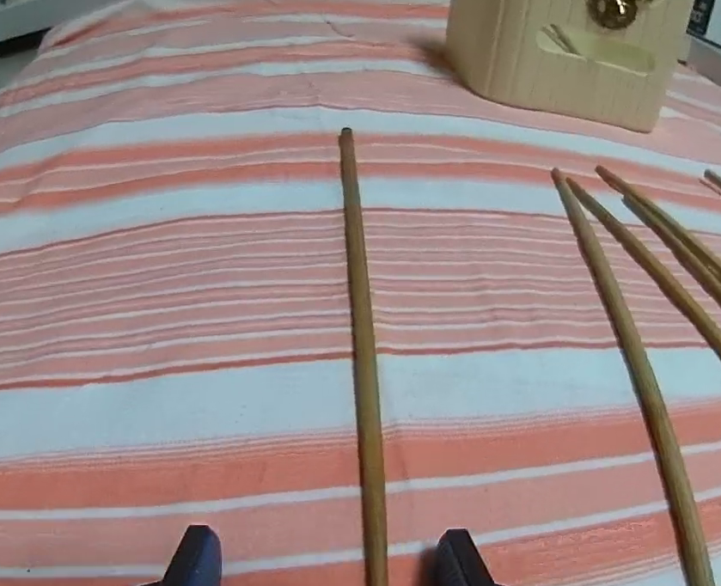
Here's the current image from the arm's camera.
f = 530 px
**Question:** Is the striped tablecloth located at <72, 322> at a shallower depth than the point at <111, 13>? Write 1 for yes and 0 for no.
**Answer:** 1

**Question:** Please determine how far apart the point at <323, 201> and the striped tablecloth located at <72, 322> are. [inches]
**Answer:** Straight line: 4.5 in.

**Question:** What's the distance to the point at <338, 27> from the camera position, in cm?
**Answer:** 47.5 cm from the camera.

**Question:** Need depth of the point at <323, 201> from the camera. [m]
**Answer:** I'd estimate 0.226 m.

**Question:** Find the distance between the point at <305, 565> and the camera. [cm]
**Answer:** Close to 11.0 cm.

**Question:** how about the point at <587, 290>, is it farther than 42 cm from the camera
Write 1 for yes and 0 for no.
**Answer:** 0

